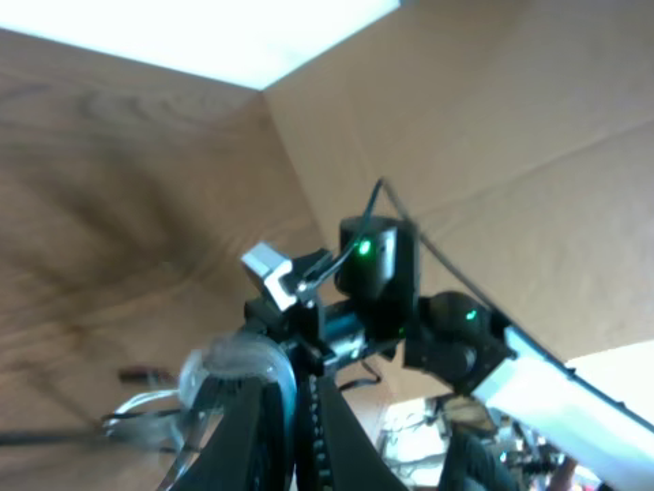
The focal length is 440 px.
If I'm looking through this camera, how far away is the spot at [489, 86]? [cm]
around 89.2 cm
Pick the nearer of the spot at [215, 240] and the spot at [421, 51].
the spot at [215, 240]
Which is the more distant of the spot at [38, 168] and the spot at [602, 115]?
the spot at [602, 115]
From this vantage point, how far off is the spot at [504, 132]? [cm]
around 90.3 cm
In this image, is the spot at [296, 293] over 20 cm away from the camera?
yes
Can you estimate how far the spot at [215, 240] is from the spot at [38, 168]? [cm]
around 27.7 cm
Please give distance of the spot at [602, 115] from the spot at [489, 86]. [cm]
around 20.7 cm
